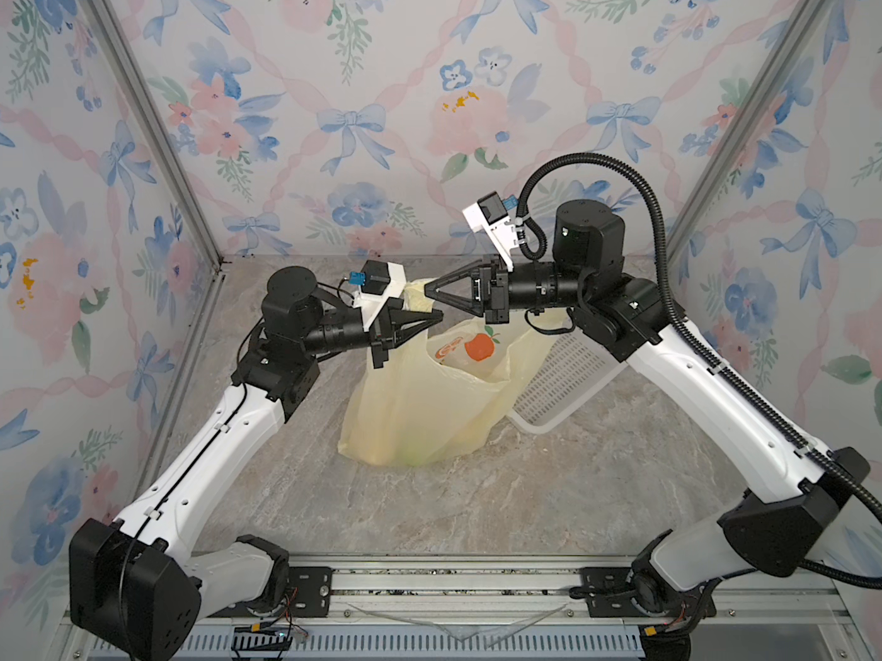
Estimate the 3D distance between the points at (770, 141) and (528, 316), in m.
0.724
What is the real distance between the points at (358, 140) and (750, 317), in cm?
89.7
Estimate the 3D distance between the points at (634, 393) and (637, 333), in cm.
59.3
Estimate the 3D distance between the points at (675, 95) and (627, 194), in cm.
24.5
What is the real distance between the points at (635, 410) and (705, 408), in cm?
55.3
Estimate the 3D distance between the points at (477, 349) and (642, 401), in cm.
38.9
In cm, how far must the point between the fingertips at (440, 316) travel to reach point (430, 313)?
1.9
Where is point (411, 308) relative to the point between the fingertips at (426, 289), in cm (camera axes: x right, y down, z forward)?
-1.9, 2.4, 1.7
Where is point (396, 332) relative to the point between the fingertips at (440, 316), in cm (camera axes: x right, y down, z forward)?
-5.8, 2.0, -1.3
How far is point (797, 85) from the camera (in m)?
0.852
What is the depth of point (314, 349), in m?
0.600
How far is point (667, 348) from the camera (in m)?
0.470
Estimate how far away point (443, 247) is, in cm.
125.1
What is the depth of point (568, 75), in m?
0.916
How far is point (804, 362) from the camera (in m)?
0.829
